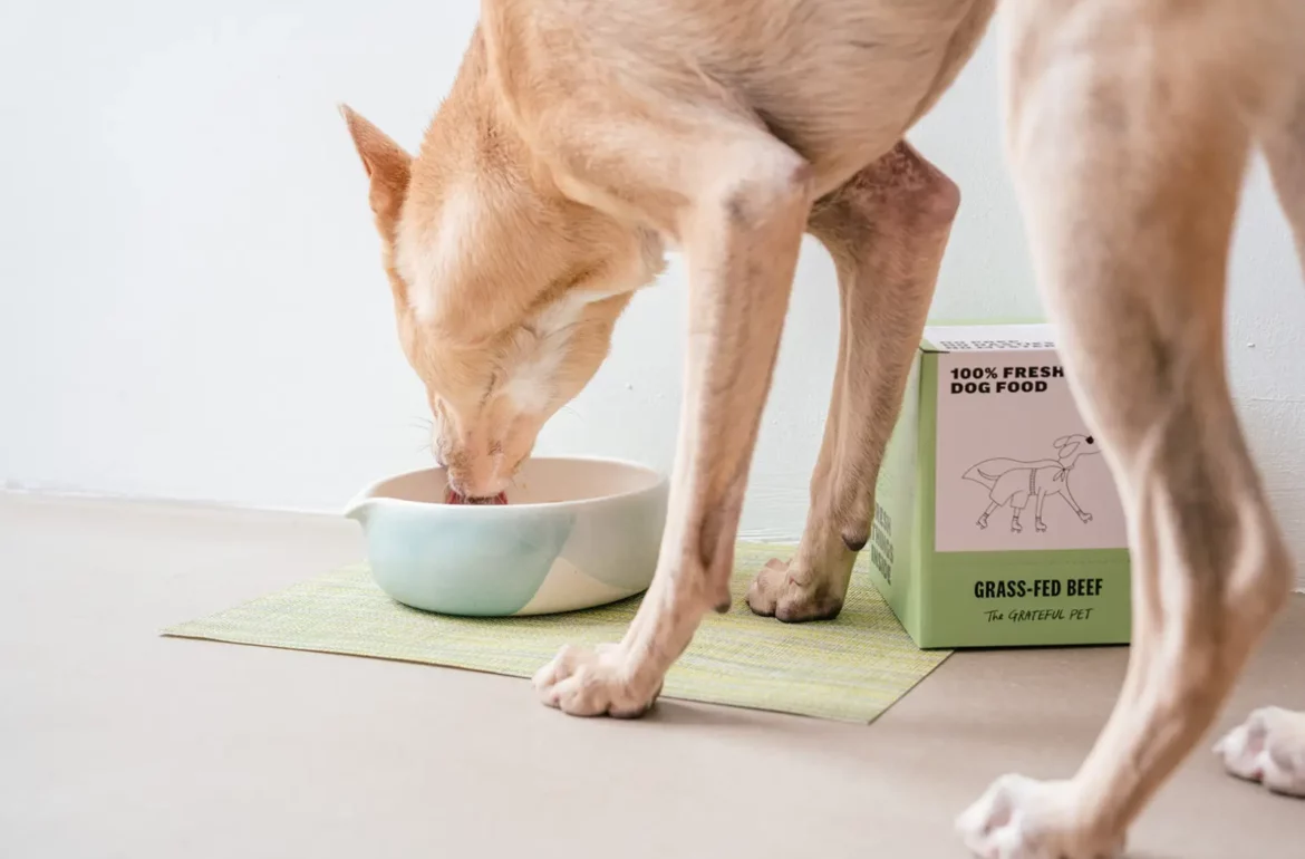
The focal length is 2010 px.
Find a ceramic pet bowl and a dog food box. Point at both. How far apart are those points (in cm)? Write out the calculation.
Ceramic pet bowl: pixel (516, 539), depth ≈ 110.8 cm
Dog food box: pixel (998, 500), depth ≈ 106.8 cm
Offset across the image ≈ 26.0 cm
Depth offset = 110.8 − 106.8 = 4.0 cm
Total distance = √(offset across the image² + depth offset²) = √(26.0² + 4.0²) = 26.3 cm
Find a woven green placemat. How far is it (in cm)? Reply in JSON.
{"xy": [515, 649], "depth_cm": 107.5}
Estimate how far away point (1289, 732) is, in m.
0.893
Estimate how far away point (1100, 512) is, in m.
1.072
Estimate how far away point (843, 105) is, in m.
0.923
